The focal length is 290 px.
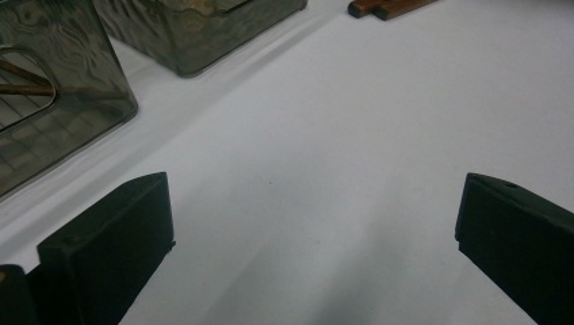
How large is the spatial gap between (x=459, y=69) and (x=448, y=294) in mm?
176

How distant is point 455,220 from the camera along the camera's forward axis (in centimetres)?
14.8

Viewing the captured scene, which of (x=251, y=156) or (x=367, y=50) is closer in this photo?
(x=251, y=156)

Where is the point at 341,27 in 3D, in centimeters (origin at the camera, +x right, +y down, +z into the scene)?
(4.8, -11.8, 25.6)

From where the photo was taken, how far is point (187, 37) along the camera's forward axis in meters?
0.185

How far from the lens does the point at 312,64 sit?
8.73 inches

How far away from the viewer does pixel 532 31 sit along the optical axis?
267 millimetres

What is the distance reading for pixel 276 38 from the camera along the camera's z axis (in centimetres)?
24.1

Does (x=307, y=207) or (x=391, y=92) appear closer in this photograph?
(x=307, y=207)

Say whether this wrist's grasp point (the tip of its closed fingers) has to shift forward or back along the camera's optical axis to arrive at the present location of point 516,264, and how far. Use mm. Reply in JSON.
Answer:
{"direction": "back", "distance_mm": 46}

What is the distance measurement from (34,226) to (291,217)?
0.121m

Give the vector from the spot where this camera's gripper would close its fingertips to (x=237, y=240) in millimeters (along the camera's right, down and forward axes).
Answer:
(-33, 29, 24)

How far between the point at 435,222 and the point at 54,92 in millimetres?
195

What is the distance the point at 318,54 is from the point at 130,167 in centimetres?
15.7

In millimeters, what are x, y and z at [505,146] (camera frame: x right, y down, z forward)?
(135, -10, 180)

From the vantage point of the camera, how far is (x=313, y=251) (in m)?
0.136

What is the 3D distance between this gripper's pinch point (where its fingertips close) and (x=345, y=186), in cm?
5.0

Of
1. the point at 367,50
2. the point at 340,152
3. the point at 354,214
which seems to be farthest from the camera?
the point at 367,50

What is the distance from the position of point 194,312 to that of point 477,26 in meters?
0.321

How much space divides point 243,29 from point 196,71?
0.161ft

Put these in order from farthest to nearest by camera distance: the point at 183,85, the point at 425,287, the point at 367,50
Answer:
the point at 367,50 > the point at 183,85 > the point at 425,287

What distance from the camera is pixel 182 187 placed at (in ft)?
0.501

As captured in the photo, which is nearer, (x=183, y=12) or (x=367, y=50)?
(x=183, y=12)

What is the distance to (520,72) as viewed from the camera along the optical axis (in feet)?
0.746

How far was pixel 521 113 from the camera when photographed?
19.9 cm

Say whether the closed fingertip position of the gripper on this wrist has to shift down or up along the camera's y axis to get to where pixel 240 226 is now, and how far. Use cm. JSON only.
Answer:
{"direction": "down", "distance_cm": 2.3}

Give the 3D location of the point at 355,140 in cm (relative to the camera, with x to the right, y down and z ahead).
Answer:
(4.1, -1.4, 17.8)
